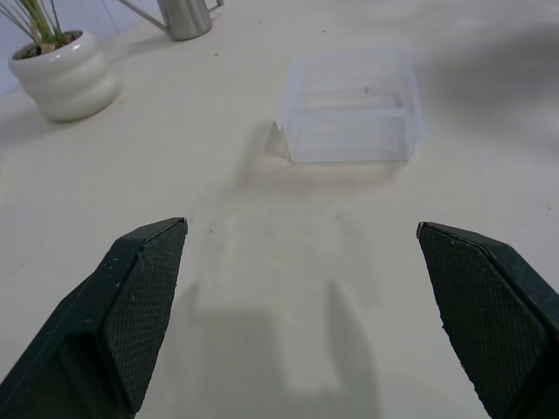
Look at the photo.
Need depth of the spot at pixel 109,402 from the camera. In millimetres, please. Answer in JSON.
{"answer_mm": 65}

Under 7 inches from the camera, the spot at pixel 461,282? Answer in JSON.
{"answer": true}

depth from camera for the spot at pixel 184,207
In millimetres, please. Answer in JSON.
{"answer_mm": 261}

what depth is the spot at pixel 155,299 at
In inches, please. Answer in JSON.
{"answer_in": 3.1}

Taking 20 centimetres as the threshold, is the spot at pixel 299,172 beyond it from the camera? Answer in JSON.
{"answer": true}

